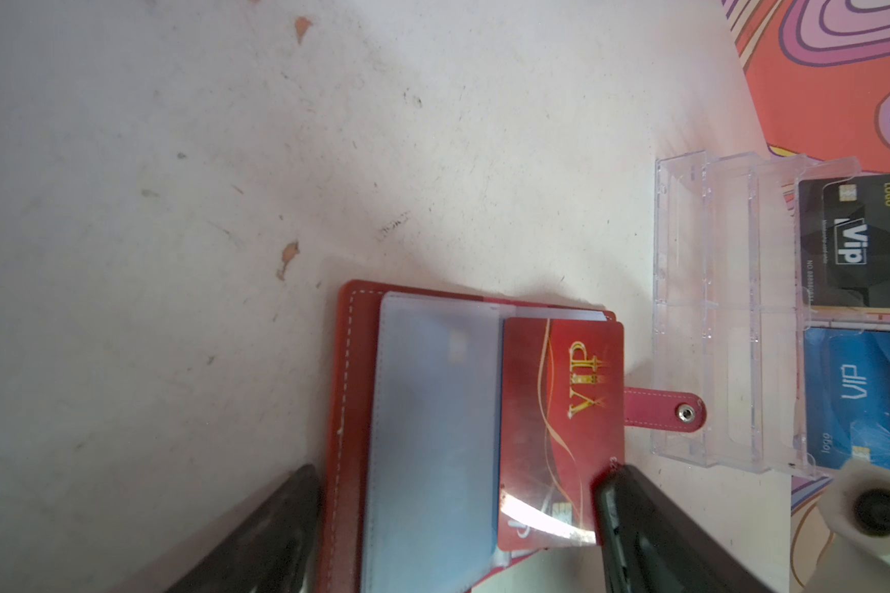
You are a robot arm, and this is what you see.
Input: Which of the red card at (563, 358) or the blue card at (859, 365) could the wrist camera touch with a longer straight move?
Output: the blue card
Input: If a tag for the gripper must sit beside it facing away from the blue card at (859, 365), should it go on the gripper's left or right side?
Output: left
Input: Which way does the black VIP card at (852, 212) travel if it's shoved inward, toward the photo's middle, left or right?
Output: left
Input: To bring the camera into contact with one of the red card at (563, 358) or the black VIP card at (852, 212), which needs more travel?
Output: the black VIP card
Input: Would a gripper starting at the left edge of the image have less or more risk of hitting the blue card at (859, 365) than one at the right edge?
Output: less
